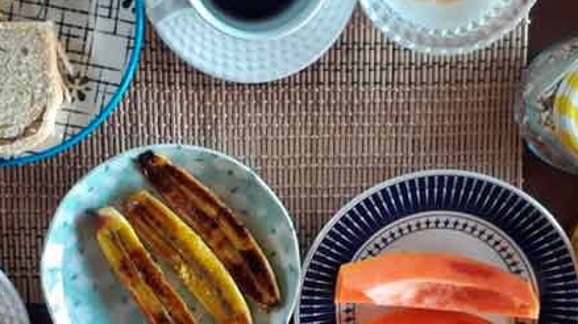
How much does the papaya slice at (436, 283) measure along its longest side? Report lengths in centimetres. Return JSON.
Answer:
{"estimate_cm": 12.7}
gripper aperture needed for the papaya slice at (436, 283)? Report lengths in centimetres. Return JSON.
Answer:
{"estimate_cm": 3.4}
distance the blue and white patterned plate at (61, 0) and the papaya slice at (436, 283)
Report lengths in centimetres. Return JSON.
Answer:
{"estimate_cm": 30.1}
